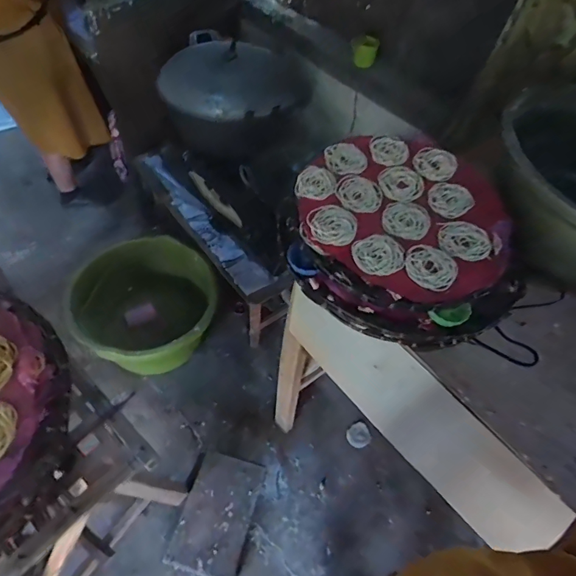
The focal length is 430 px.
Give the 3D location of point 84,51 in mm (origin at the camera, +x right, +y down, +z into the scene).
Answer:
(-731, -852, 1543)

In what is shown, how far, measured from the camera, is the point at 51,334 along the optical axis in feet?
1.79

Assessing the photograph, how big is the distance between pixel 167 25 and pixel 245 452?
57.63 inches

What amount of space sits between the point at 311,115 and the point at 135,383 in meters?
1.12

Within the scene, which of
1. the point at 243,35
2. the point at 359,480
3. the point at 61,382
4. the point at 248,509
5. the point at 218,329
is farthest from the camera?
the point at 243,35

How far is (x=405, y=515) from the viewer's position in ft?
4.40

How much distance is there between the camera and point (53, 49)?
147.5 centimetres

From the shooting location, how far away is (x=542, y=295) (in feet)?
2.53

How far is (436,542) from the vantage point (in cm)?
129.4

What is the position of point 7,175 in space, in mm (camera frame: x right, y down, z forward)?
(-1388, -556, 2122)

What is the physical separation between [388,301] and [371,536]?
103.9 cm

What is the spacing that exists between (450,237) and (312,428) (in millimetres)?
997

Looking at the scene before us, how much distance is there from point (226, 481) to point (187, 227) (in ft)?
2.67

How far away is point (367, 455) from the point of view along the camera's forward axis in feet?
4.70

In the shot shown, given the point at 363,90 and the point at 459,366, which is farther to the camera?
the point at 363,90

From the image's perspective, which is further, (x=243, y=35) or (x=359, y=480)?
(x=243, y=35)

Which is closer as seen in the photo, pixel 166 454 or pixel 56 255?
pixel 166 454

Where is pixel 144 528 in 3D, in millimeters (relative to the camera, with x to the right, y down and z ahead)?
(-437, 731, 1300)

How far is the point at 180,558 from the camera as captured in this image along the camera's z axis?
1186 mm

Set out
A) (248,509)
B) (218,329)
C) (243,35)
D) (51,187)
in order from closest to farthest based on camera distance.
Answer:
(248,509)
(218,329)
(243,35)
(51,187)

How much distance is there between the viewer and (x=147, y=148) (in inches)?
68.81

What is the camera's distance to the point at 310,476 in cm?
140.0

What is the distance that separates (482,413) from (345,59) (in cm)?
118.5
